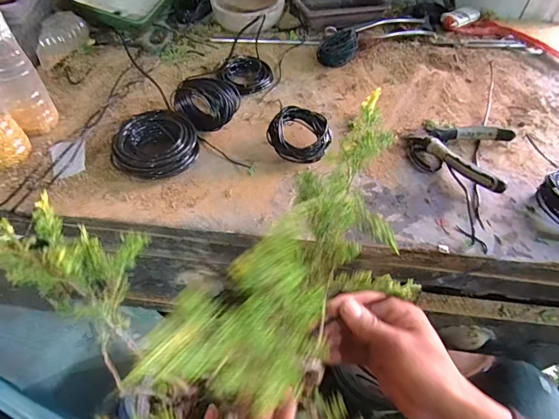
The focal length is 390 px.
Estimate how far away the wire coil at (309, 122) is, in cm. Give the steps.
Edge pixels: (265, 134), (332, 134)
Physical size parallel to the image plane ≈ 8.6 cm
Apparent size = 332 − 265 = 67 px
Depth = focal length × physical size / apparent size = 390 × 8.6 / 67 = 50.1 cm
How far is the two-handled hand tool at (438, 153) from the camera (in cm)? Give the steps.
Edge pixels: (403, 137), (505, 190)
Physical size parallel to the image plane ≈ 15.2 cm
Apparent size = √((505 − 403)² + (190 − 137)²) = 115 px
Depth = focal length × physical size / apparent size = 390 × 15.2 / 115 = 51.5 cm
